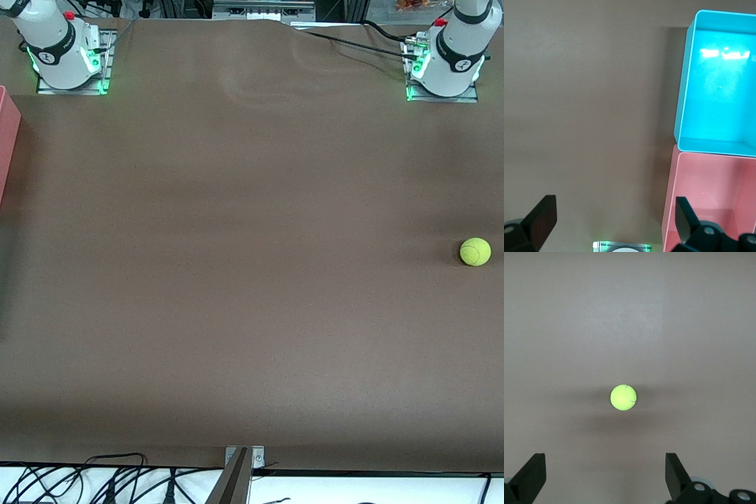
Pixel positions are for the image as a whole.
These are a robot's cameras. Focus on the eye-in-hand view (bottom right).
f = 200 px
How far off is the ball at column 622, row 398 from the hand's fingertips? 32 cm
